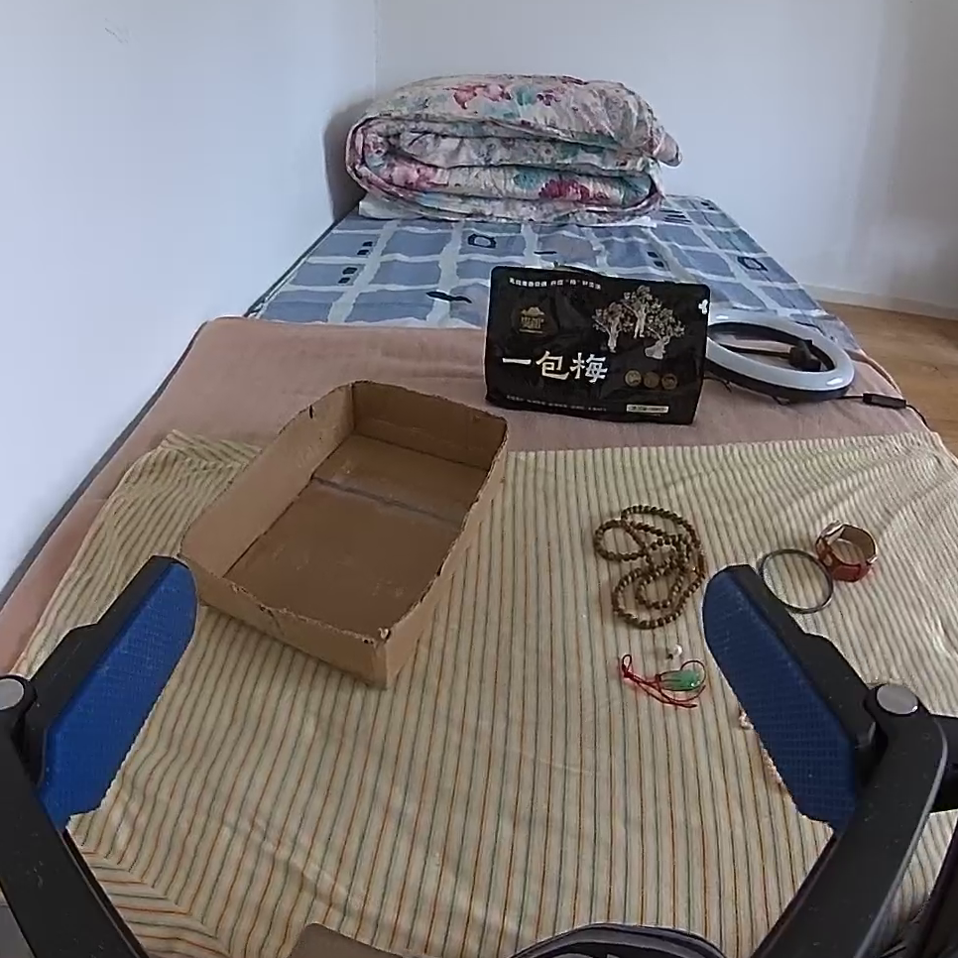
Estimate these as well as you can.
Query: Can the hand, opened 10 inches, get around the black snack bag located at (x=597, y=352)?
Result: Yes
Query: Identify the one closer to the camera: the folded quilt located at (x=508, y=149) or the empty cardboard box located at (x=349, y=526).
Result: The empty cardboard box
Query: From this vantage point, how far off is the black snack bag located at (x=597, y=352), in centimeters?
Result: 63.2 centimeters
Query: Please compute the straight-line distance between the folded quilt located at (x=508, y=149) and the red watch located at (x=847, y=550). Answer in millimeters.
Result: 1093 millimeters
